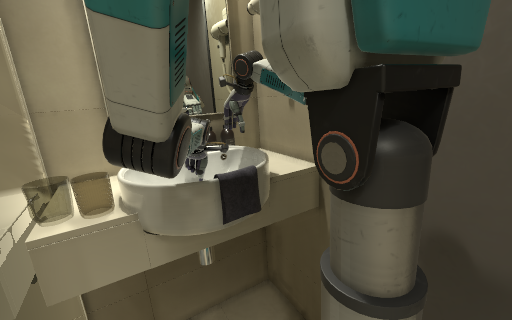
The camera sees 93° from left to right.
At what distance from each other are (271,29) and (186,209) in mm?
466

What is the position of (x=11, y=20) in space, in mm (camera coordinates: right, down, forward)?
(-730, -416, 729)

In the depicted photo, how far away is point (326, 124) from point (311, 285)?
105.6 cm

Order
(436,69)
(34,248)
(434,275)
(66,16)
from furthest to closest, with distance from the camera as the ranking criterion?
(66,16)
(434,275)
(34,248)
(436,69)

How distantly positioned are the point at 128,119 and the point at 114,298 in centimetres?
107.6

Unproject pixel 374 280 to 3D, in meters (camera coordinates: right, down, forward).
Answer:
(0.126, 0.128, 0.260)

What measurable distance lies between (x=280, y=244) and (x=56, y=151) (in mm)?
1030

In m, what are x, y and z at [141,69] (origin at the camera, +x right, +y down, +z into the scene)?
(-0.112, -0.089, 0.239)

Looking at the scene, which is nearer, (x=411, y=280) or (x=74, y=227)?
(x=411, y=280)

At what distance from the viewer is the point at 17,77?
756 millimetres

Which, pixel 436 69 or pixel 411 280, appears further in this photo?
pixel 411 280

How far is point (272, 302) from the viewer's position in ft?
4.251

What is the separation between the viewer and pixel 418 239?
25.7cm

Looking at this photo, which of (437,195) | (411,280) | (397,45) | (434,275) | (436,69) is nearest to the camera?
(397,45)

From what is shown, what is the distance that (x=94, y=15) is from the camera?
0.684ft

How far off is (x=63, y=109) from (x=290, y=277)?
1202 mm

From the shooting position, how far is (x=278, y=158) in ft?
3.420

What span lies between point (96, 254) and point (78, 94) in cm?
56.9

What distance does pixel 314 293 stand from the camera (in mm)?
1086

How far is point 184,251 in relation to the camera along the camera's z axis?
69.8cm

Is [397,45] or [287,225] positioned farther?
[287,225]

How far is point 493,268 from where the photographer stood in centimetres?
53.9

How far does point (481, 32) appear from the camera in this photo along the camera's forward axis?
229 millimetres
